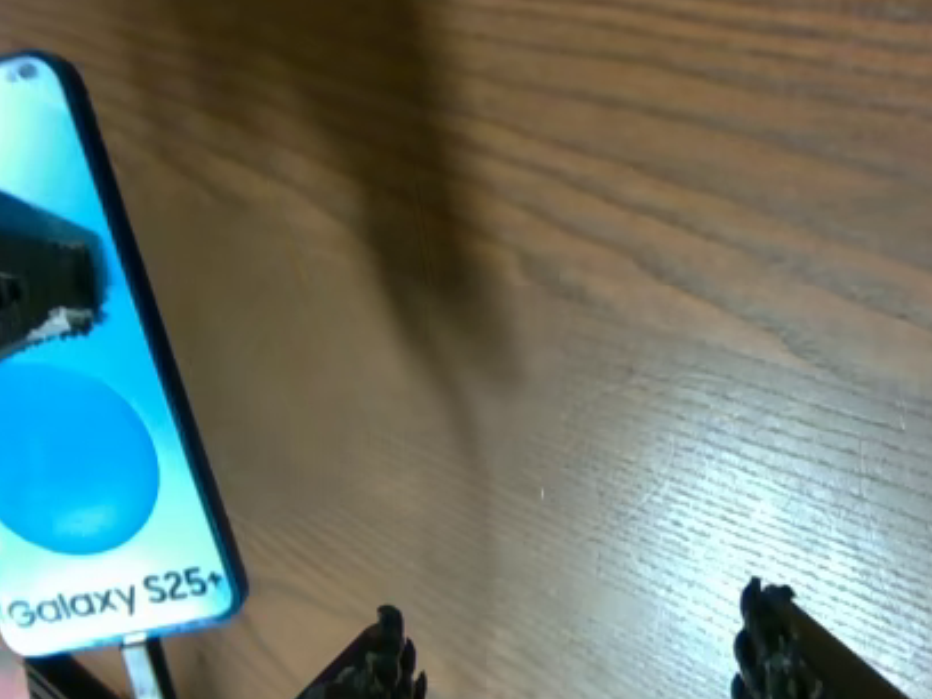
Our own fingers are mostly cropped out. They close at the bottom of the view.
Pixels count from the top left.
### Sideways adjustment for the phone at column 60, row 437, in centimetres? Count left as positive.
13.5

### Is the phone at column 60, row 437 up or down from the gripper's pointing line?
down

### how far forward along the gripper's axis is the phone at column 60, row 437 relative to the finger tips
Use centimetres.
10.5

